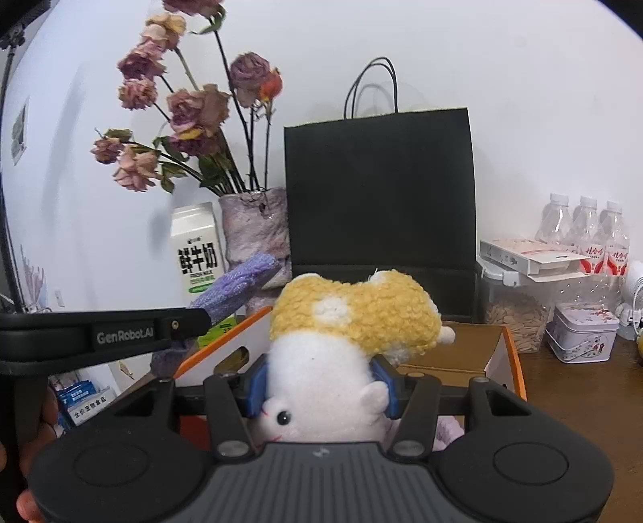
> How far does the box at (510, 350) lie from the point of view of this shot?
25.1 cm.
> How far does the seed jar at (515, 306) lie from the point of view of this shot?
33.3 cm.
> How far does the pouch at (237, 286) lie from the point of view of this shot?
19.5 cm.
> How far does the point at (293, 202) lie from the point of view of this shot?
39.5 cm.
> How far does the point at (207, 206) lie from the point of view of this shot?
43.1 cm.
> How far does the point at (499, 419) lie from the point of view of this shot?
6.0 cm.
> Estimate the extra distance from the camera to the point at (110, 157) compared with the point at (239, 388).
29.9 cm.
